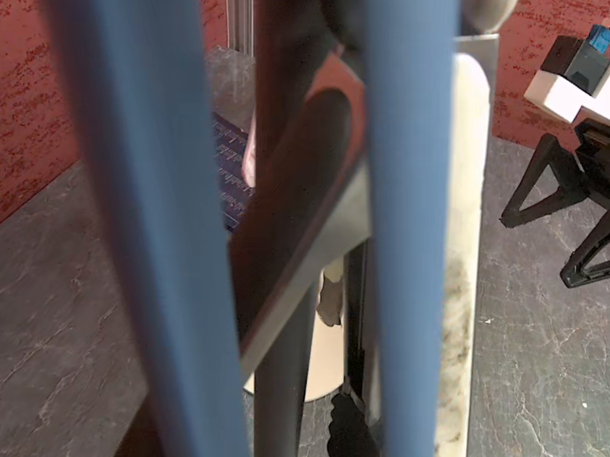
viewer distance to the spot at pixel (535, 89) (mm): 301
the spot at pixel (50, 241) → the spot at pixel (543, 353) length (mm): 531
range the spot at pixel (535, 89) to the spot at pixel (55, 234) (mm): 495
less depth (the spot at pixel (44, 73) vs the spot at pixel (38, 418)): spot at pixel (38, 418)
